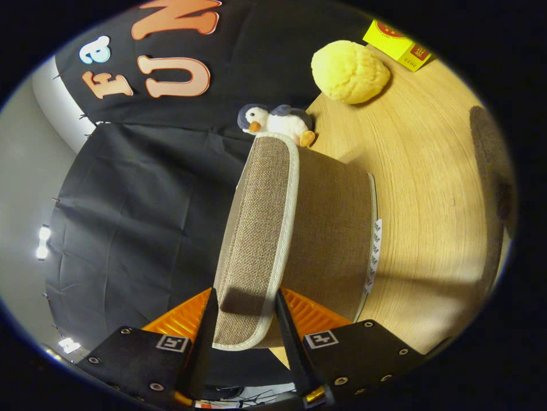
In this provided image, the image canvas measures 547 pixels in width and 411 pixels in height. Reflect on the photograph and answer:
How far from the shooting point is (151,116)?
76.7cm

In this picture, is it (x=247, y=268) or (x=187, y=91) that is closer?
(x=247, y=268)

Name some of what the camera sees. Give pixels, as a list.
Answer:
- storage box [295, 228]
- desk [421, 188]

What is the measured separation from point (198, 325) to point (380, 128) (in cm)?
37.1

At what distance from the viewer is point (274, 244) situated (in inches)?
5.57

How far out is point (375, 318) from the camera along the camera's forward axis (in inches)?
6.93

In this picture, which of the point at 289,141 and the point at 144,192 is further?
the point at 144,192

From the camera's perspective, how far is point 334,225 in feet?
0.657

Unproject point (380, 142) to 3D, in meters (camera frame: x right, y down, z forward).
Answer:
(0.183, -0.119, 0.260)

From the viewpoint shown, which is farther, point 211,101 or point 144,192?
point 144,192

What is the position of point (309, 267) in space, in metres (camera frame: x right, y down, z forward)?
(0.037, 0.069, 0.173)

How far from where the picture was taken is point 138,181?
810 mm

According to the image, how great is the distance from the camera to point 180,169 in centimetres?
88.3

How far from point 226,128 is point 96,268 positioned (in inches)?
45.75

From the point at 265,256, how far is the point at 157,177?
0.950 m

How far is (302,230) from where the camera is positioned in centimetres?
18.0

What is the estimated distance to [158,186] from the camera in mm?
832

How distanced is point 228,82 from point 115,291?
1268mm
